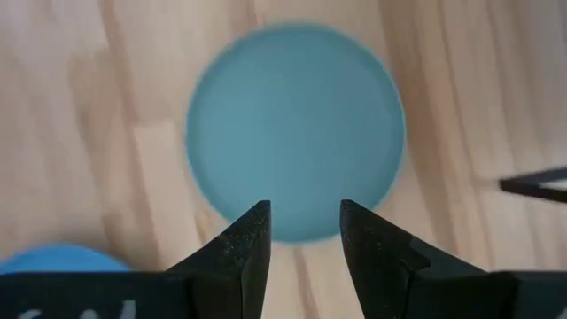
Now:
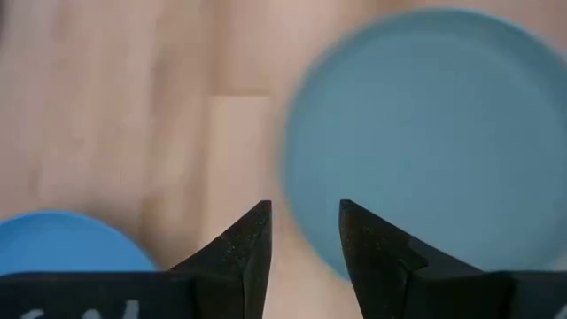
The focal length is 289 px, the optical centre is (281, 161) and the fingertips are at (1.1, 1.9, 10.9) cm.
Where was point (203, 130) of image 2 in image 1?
[132, 156]
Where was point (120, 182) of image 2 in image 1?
[81, 210]
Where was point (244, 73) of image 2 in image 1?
[150, 105]
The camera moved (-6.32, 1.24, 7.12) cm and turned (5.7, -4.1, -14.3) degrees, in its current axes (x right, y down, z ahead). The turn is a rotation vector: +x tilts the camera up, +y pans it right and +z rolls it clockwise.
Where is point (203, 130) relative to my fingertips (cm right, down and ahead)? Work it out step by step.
Match in image 1: (132, 156)
Lens distortion: small
With the camera's turn undone = (132, 156) rotated by (-5.7, 4.1, 14.3) degrees = (160, 151)
Parallax in x = 160 − 203 = -43 px
Pixels from centre = 160 − 281 = -121 px
Depth = (focal length × move right − pixels from centre × move ahead) / parallax = (289 × (-6.32) − (-121) × 7.12) / (-43) = (-1826.48 − (-861.52)) / (-43) = -964.96 / (-43) = 22.4 cm
Right of the camera = (x − centre x) × depth / focal length = (203 − 281) × 22.4 / 289 = -6.0 cm
Down from the camera = (y − centre y) × depth / focal length = (130 − 161) × 22.4 / 289 = -2.4 cm
From the fingertips = (right, down, depth) − fingertips = (-6.0, -2.4, 22.4) − (1.1, 1.9, 10.9) = (-7.1, -4.3, 11.5) cm
Is that point where the fingertips would close? no
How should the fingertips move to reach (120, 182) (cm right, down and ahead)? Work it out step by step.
Match in image 1: (81, 210)
Lens distortion: small, but the shift is too small to rely on once the turn is undone
Depth by eye ≈ 22.0 cm
Right of the camera = (x − centre x) × depth / focal length = (120 − 281) × 22.0 / 289 = -12.3 cm
Down from the camera = (y − centre y) × depth / focal length = (182 − 161) × 22.0 / 289 = 1.6 cm
From the fingertips = (right, down, depth) − fingertips = (-12.3, 1.6, 22.0) − (1.1, 1.9, 10.9) = (-13.4, -0.3, 11.1) cm
Is that point where the fingertips would close? no
